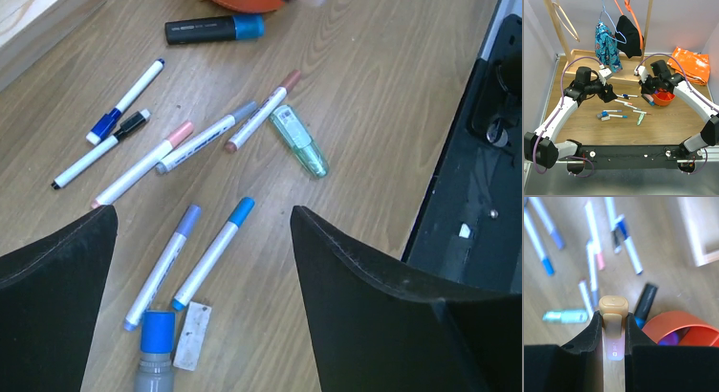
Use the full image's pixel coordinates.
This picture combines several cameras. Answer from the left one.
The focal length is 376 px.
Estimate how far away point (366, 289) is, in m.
0.075
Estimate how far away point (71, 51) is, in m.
0.373
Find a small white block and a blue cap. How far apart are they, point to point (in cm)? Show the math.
Small white block: at (191, 349), depth ≈ 32.1 cm
Blue cap: at (158, 332), depth ≈ 30.5 cm
Difference in the image plane ≈ 3.4 cm
Depth difference = 32.1 − 30.5 = 1.6 cm
Total distance = √(difference in the image plane² + depth difference²) = √(3.4² + 1.6²) = 3.8 cm
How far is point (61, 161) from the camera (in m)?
0.347
